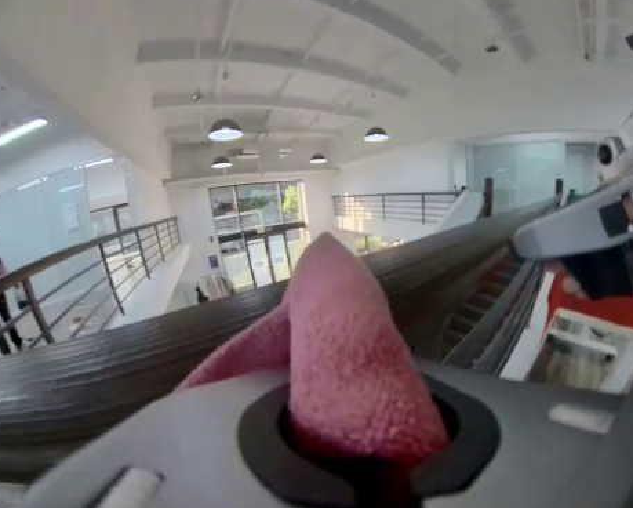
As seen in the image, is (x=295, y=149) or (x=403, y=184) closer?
(x=403, y=184)

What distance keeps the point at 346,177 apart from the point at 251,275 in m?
5.047

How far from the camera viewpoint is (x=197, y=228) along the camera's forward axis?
6.456 metres

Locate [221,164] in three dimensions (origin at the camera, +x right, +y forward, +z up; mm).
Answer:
(-2518, 5050, 2260)

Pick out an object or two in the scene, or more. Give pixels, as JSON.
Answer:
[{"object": "pink cloth", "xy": [348, 347]}]

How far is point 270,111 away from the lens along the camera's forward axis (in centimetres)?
473.6

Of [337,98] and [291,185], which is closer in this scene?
[337,98]

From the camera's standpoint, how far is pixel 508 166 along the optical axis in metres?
3.671

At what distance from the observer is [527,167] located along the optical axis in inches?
128.04

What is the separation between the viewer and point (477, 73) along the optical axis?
8.120 ft

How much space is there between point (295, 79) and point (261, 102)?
3.139 ft

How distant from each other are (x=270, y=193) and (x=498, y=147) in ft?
24.511

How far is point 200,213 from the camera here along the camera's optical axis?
21.108 ft

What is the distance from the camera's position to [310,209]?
805.3 cm

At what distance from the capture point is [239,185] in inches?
275.83

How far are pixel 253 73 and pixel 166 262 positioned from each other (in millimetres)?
4095

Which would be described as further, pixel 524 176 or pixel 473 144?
pixel 473 144

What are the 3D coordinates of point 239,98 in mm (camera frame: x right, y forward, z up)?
(-1789, 3833, 3299)
